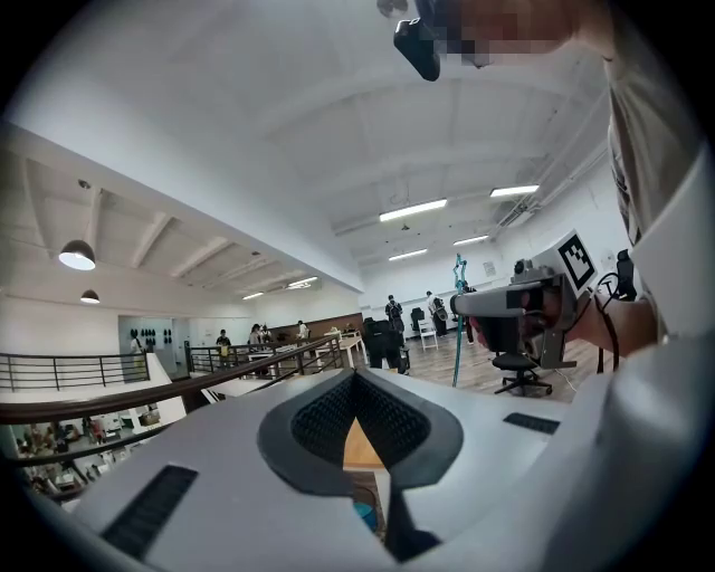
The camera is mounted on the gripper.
Is it the case that the spot at (378, 156) lies farther from the camera than the spot at (200, 282)?
no
I need to know which of the spot at (286, 205) and the spot at (340, 318) is farther from the camera.
the spot at (340, 318)
Verify: the spot at (302, 240) has smaller depth from the camera than the spot at (337, 254).
yes
Give the depth of the spot at (313, 158) relative to the camera. Measure in m. No need to be exact.
2.1 meters
How much is the distance from the spot at (313, 158) to the spot at (340, 318)? Measure in m. No need to be exact.
4.6 meters
